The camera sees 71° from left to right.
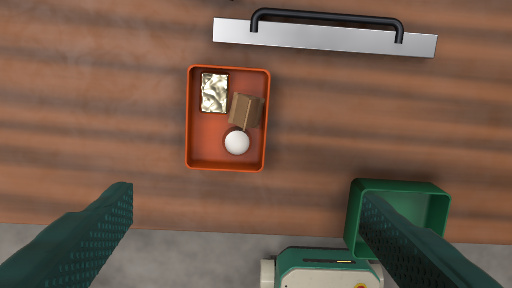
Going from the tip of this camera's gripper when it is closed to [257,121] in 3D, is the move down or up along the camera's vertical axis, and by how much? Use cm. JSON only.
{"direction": "up", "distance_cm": 6.6}

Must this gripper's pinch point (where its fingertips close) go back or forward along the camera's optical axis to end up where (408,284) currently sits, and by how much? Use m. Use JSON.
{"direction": "back", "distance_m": 0.056}

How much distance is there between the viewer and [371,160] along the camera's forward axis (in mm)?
498

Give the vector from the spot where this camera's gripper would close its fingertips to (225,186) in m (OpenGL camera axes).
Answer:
(-0.038, -0.022, -0.293)

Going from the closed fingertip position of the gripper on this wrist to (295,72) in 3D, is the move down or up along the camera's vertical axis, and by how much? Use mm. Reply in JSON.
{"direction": "up", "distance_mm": 129}

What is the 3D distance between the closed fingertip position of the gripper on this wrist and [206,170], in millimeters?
293

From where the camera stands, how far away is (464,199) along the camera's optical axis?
1.700 ft

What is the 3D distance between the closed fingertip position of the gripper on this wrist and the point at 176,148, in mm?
297

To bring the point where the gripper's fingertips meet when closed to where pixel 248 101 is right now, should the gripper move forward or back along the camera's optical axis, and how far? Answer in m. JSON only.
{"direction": "forward", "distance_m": 0.228}

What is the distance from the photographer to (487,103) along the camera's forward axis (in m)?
0.487

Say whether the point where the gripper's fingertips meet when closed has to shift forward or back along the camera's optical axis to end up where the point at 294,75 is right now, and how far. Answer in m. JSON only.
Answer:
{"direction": "forward", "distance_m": 0.262}

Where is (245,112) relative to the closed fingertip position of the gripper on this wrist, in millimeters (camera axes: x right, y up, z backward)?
(-9, 75, -232)

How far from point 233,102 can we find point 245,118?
45 millimetres

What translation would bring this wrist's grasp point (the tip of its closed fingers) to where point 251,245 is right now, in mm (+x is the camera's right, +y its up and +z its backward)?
(-14, -373, -1251)

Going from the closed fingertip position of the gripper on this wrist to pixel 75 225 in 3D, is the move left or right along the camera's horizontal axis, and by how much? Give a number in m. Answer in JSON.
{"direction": "left", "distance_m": 0.066}

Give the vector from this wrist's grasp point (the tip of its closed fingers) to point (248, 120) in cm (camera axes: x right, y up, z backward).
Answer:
(-0.5, 6.6, -24.0)

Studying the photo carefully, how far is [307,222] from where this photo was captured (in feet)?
1.691

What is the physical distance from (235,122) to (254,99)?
3.9 centimetres

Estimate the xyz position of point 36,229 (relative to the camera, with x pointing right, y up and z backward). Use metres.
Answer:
(-0.852, -0.332, -1.400)

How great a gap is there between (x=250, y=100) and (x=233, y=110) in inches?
1.90
